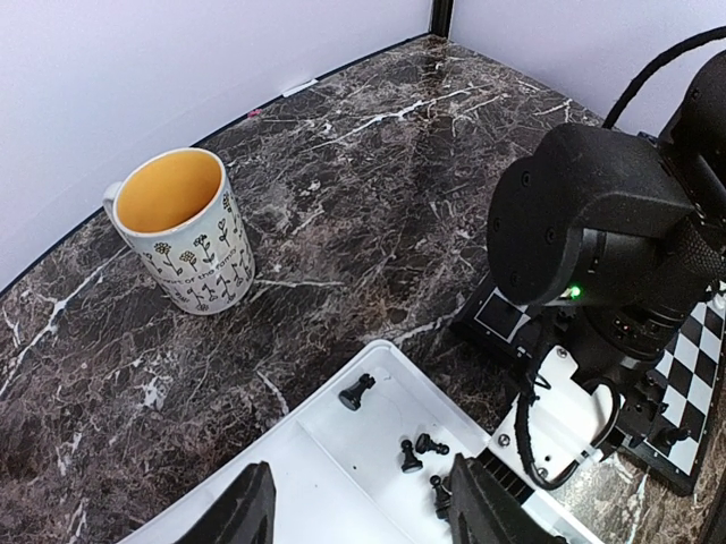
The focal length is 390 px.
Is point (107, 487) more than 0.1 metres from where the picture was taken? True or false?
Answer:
true
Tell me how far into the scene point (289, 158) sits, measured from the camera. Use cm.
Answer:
43.8 centimetres
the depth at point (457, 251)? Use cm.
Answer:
36.4 centimetres
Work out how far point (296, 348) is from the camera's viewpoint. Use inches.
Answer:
12.3 inches
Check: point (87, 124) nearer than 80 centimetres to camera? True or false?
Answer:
true
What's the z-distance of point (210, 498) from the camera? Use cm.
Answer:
22.8 centimetres
